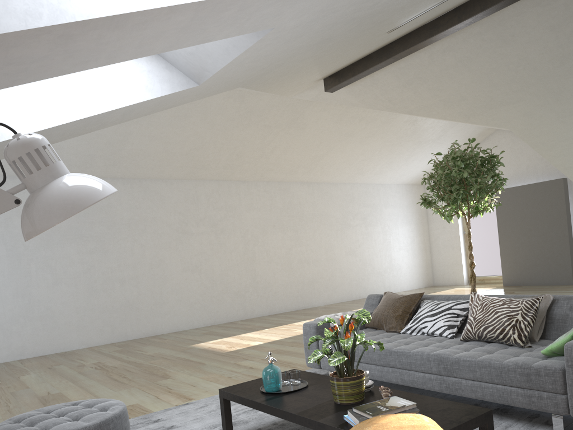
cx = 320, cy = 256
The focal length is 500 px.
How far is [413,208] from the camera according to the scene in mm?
13232

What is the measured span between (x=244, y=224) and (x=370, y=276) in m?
3.63

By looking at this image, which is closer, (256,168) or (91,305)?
(91,305)

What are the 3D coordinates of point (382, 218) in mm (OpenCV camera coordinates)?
(1546, -957, 12470)

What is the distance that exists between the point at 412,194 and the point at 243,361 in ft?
28.7

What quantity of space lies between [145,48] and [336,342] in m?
1.71

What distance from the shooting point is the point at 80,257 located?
8.06m

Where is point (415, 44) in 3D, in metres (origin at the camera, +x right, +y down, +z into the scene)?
(1.12, -2.50, 5.86)

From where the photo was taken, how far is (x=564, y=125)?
722cm

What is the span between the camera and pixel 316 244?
1111 centimetres

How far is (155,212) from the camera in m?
8.87

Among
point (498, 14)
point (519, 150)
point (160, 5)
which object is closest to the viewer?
point (160, 5)

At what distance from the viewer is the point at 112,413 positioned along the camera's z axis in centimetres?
282

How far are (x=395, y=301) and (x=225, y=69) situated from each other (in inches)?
91.7

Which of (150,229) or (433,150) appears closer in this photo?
(150,229)

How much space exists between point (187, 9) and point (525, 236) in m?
10.4

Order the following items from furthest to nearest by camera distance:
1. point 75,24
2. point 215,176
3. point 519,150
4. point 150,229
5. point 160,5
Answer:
1. point 519,150
2. point 215,176
3. point 150,229
4. point 160,5
5. point 75,24

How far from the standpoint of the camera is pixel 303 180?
35.8ft

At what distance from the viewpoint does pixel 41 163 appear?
0.75m

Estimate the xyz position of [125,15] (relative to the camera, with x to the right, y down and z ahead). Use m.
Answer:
(-0.71, -0.88, 1.82)

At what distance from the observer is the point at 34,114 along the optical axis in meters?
3.05

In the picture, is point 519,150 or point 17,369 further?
point 519,150

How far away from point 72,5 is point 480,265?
12041 mm
